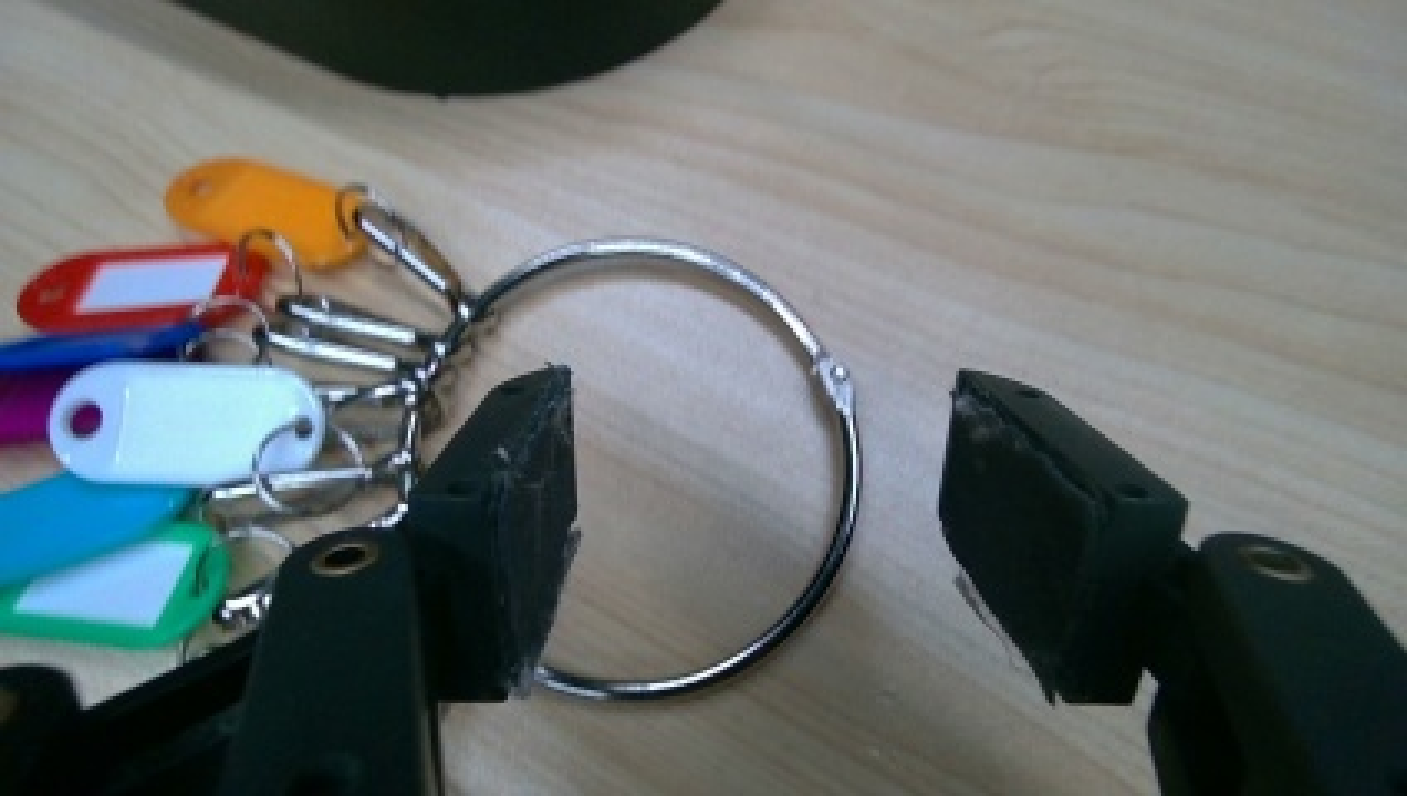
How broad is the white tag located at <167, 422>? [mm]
It's about 22 mm across.

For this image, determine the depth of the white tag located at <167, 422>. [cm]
Approximately 12.6 cm.

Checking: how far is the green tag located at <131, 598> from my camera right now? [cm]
Looks like 12.0 cm.

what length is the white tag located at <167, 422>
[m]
0.047 m end to end.

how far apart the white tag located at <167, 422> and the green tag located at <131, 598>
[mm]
About 30 mm, straight-line.

